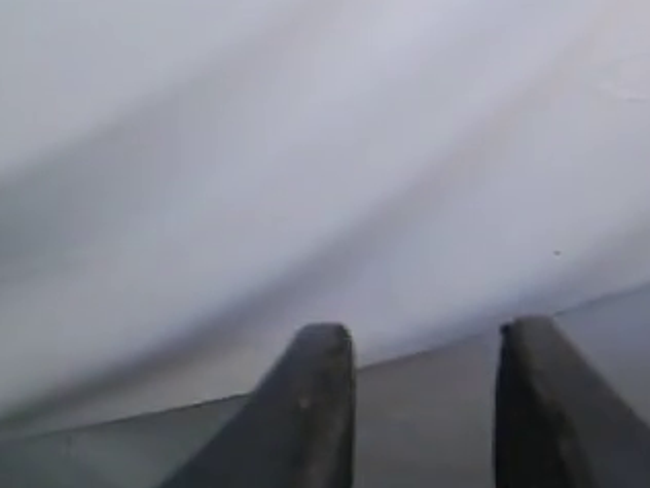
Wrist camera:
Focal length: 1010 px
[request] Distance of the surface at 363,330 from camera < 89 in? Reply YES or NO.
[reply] YES.
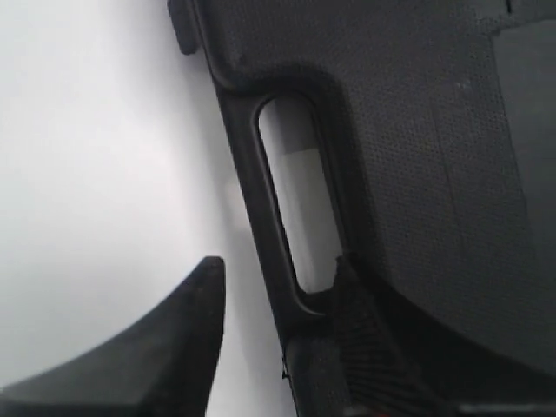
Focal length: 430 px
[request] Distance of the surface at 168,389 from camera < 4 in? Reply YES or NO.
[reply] YES.
